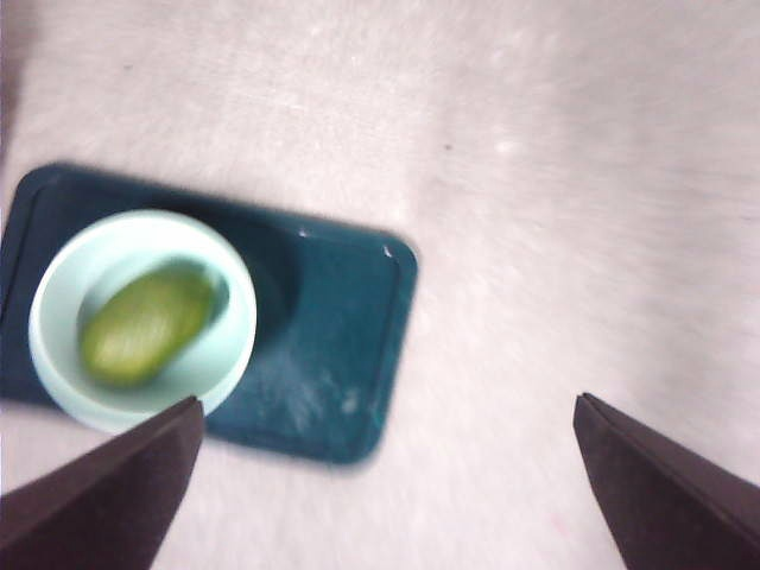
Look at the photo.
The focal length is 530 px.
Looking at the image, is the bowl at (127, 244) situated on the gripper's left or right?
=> My answer: left.
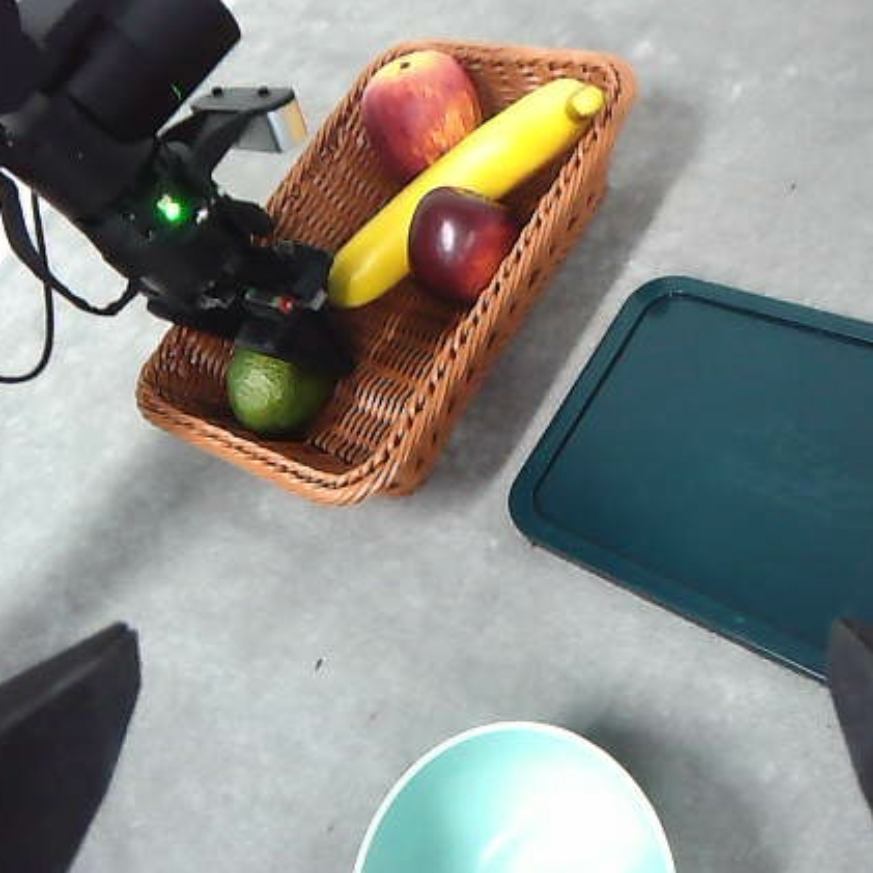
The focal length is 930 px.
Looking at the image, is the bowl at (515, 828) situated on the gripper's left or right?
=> My answer: right.
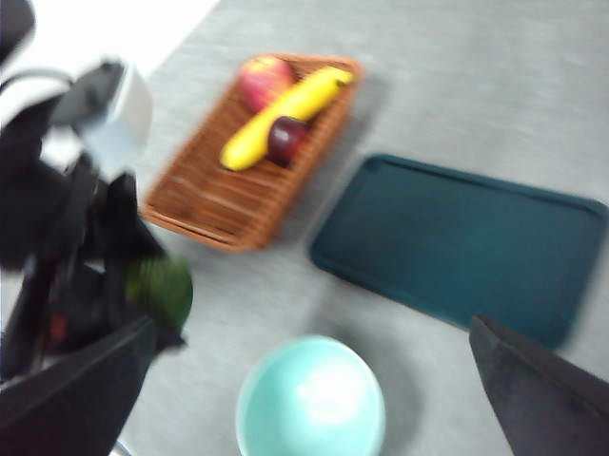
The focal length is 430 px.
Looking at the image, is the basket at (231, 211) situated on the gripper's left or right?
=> My answer: left.
